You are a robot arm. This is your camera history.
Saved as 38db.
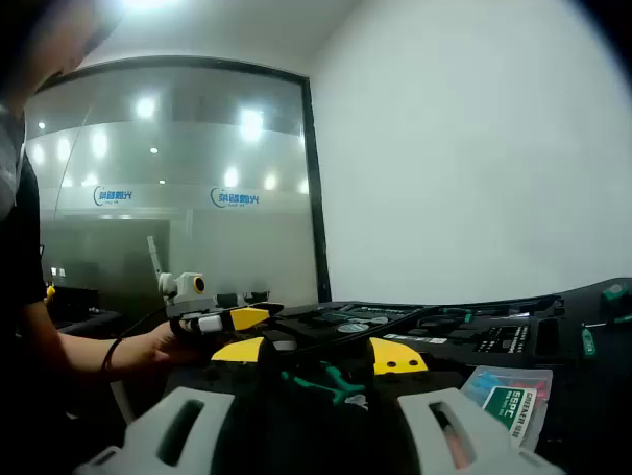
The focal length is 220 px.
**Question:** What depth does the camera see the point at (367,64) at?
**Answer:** About 31.8 inches.

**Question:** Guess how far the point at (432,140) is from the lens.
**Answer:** Around 23.8 inches.

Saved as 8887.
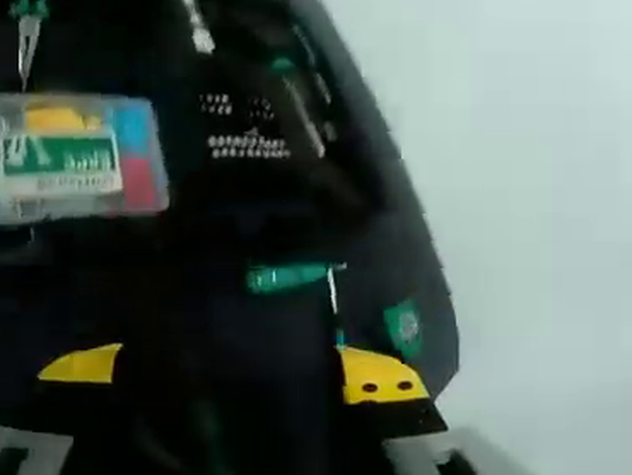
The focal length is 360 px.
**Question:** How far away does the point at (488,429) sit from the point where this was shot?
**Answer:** It's 18.6 inches away.

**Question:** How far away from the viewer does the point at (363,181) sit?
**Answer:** The camera is 15.2 inches from the point at (363,181).

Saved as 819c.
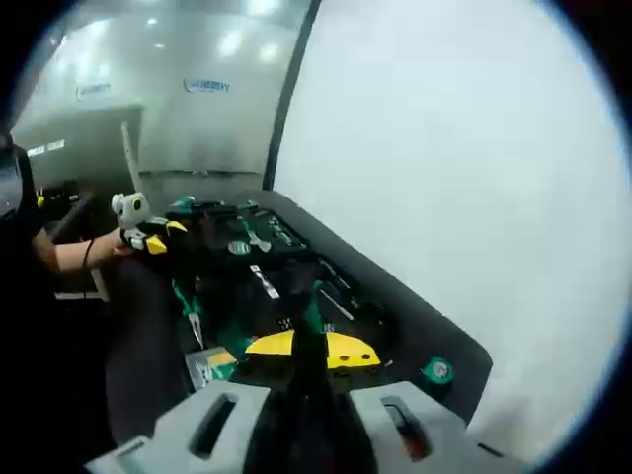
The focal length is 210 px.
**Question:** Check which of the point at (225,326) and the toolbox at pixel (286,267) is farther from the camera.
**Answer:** Farther: the toolbox at pixel (286,267)

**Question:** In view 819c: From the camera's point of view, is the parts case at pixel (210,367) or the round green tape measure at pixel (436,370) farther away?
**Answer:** the round green tape measure

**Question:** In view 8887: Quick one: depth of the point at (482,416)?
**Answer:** Approximately 18.9 inches.

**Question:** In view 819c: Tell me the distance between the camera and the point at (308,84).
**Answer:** 32.1 inches or so.

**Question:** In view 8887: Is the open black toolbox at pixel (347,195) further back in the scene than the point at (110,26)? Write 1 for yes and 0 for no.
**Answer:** 1

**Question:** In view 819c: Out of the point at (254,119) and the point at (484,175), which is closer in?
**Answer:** I'd say the point at (484,175).

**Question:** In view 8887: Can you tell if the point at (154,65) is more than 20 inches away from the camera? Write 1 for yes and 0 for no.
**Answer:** 0

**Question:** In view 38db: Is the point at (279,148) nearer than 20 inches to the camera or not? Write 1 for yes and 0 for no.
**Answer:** 0

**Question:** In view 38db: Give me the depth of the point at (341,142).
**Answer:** I'd estimate 39.3 inches.

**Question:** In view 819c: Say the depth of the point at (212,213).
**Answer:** Looks like 23.3 inches.

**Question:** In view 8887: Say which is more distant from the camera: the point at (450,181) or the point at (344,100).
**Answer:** The point at (450,181) is further.

